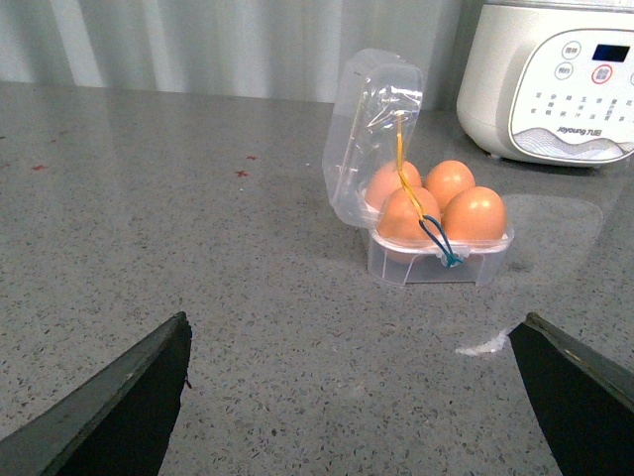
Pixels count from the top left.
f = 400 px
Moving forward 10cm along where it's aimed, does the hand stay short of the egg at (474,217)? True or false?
true
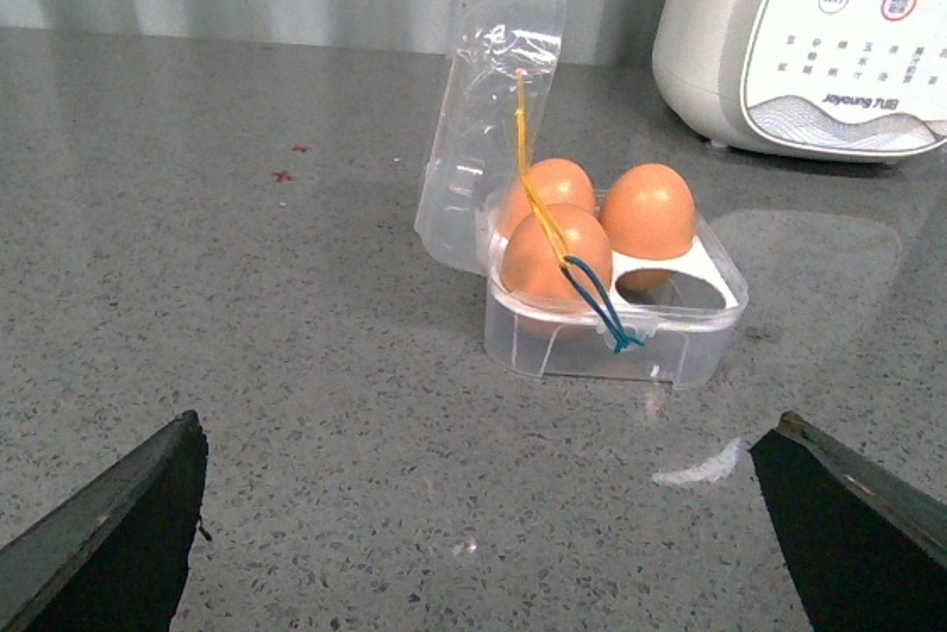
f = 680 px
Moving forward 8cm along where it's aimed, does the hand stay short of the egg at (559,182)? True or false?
true
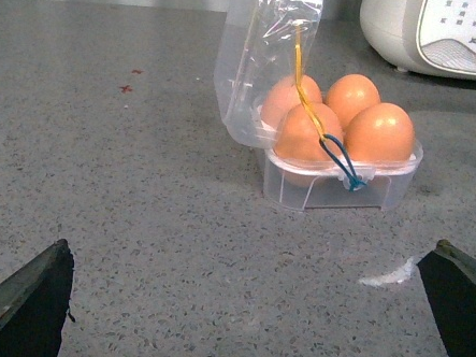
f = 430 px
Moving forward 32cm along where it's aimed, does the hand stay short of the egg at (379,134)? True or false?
false
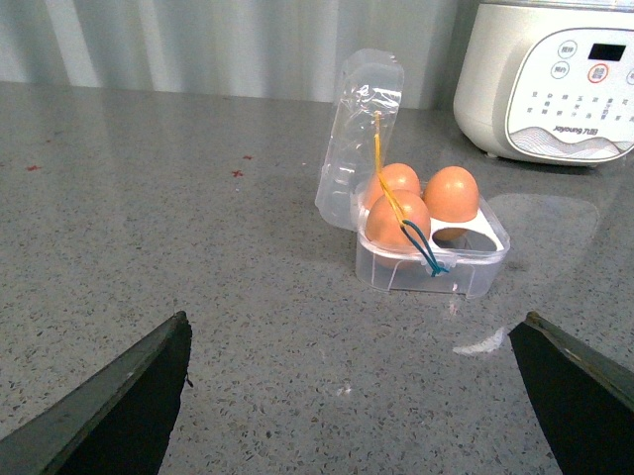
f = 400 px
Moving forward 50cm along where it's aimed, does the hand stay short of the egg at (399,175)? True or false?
false
